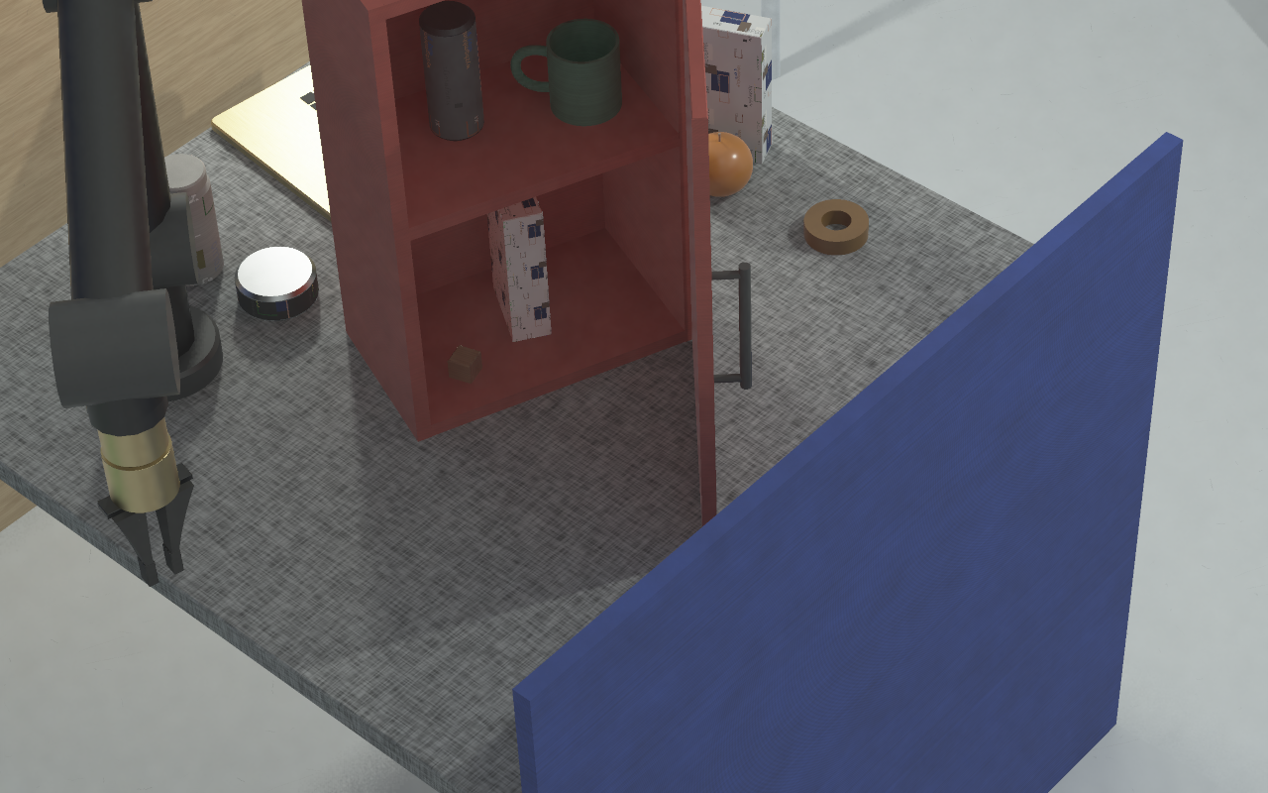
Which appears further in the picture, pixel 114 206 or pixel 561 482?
pixel 561 482

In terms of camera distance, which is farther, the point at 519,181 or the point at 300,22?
the point at 300,22

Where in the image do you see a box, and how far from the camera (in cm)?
[520, 269], 311.6 cm

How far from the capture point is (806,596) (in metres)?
2.886

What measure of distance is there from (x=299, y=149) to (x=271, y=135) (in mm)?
41

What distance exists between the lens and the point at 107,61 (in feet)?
9.156

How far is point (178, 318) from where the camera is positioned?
3.125 meters

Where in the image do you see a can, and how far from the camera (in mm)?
(276, 283), 3228 mm

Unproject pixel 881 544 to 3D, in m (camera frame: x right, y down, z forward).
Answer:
(0.234, 0.140, 2.958)

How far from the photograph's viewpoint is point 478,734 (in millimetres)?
2833

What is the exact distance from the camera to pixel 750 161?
333.0 cm

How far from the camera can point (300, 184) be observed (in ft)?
11.076

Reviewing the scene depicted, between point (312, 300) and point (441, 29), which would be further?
point (312, 300)

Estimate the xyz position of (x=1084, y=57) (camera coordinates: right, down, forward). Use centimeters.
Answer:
(66.1, -49.7, 458.6)

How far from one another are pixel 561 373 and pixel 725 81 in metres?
0.401

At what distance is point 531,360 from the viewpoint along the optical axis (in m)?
3.161

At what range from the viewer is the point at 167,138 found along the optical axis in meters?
3.869

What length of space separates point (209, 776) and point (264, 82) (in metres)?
0.893

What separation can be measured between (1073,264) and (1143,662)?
0.894 meters
